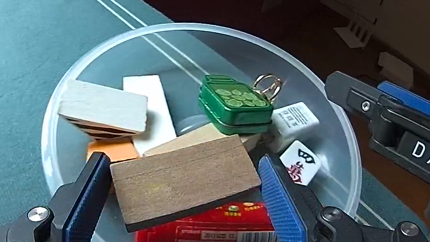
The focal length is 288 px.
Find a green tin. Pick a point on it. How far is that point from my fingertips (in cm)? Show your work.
Where the fingertips would meet: at (182, 156), depth ≈ 13.1 cm
Green tin: at (234, 102), depth ≈ 19.3 cm
Ahead = object depth - fingertip depth = 19.3 - 13.1 = 6.2 cm
Right of the fingertips ≈ 3.5 cm
Down from the fingertips ≈ -2.1 cm
Straight-line distance = sqrt(ahead^2 + right^2 + down^2) = sqrt(6.2^2 + 3.5^2 + (-2.1)^2) = 7.4 cm
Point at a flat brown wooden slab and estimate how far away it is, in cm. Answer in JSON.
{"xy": [185, 183], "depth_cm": 10.9}
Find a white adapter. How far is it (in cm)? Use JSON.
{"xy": [295, 123], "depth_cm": 21.1}
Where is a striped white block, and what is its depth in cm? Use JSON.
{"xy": [103, 111], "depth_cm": 18.5}
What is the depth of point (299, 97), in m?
0.246
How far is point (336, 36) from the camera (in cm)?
167.0
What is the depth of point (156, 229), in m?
0.135
